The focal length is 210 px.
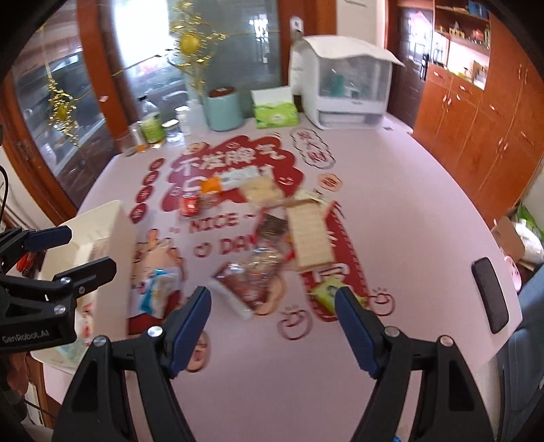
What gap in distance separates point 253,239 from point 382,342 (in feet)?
0.942

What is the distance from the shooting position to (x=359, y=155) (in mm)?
477

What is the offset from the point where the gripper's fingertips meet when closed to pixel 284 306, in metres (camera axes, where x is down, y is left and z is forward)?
(0.062, -0.015, 0.144)

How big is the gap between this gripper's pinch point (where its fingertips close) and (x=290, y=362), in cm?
16.1

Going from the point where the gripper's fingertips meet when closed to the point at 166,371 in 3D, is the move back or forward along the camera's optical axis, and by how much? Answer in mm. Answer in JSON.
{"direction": "back", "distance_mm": 72}

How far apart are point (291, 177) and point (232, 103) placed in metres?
0.334

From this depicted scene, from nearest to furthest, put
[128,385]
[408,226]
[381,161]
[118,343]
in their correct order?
[118,343]
[128,385]
[408,226]
[381,161]

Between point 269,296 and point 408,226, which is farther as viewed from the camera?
point 408,226

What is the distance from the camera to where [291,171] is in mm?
446

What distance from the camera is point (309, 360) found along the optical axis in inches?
8.92

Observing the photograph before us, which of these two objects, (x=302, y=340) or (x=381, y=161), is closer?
(x=302, y=340)

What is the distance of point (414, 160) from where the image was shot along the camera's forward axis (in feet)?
1.525

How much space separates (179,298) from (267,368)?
165mm

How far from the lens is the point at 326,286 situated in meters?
0.268

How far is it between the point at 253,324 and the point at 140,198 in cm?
41.0

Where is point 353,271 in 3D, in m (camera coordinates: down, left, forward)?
(0.056, -0.122, 0.296)

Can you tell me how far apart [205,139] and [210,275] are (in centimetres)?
46.5

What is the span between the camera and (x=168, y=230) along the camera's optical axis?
1.204 feet

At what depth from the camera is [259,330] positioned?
25.5cm

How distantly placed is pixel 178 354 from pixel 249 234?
286 mm

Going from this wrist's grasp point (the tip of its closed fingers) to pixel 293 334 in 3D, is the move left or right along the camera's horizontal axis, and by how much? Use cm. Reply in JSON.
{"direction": "right", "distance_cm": 2.6}

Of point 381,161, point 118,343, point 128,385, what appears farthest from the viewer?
point 381,161

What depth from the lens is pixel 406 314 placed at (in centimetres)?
24.5

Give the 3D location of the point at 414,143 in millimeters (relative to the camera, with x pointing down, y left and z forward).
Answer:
(-301, -474, 527)

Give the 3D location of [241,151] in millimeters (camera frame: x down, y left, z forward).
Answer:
(-217, 81, 512)

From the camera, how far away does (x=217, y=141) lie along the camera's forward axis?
55.9 cm

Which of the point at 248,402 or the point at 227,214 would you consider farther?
the point at 227,214
